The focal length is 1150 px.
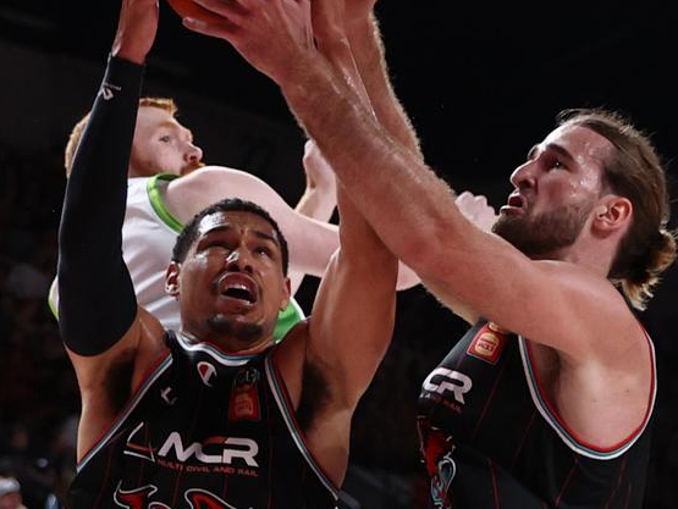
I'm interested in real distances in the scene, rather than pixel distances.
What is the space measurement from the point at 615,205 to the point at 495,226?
269 millimetres

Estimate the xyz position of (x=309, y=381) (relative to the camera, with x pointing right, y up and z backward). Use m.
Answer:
(-0.06, -0.27, -2.46)

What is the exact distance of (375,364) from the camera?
2.48 meters

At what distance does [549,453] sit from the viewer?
2324mm

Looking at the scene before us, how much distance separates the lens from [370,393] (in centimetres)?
1052

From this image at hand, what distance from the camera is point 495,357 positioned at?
2476mm

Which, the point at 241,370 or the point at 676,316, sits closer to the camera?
the point at 241,370

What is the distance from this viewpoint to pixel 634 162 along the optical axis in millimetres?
2605

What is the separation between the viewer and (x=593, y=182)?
8.37 ft

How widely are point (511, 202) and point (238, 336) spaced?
692 millimetres

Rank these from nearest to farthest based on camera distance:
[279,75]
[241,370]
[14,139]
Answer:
[279,75]
[241,370]
[14,139]

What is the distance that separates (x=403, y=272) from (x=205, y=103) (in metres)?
8.55

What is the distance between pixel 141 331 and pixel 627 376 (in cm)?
106

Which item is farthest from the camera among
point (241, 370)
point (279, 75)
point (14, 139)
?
point (14, 139)

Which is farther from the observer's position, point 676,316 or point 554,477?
point 676,316

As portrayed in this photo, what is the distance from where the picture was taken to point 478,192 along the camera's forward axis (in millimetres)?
12023

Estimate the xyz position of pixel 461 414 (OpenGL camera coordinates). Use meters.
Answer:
(0.25, -0.33, -2.38)

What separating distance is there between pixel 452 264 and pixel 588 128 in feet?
2.28

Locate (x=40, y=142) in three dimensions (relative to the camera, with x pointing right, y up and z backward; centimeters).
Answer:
(-280, 106, -1080)

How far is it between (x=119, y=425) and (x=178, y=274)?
1.63ft

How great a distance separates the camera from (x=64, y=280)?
2.31 m

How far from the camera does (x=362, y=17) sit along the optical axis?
2506 millimetres

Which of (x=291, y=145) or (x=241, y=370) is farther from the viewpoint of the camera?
(x=291, y=145)
